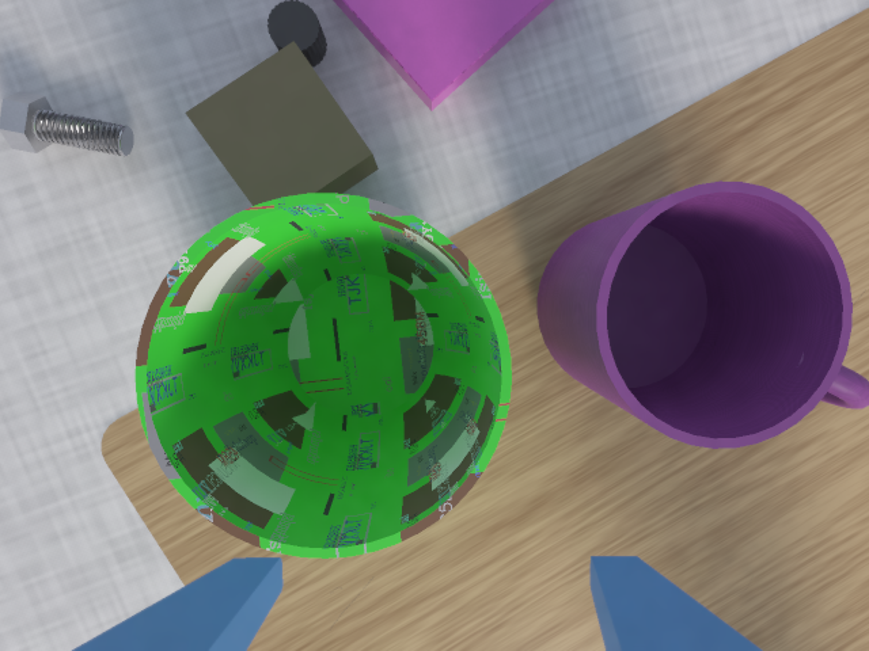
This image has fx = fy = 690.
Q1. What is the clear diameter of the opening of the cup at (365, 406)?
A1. roughly 0.093 metres

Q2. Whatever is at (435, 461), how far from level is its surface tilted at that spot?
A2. roughly 84°

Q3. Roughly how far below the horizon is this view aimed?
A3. roughly 86°

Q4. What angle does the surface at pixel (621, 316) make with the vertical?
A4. roughly 90°

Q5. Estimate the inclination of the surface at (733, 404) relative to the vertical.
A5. roughly 0°

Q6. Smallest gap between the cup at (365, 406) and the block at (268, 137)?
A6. roughly 0.012 metres

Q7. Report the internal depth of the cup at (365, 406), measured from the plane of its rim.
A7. roughly 0.098 metres

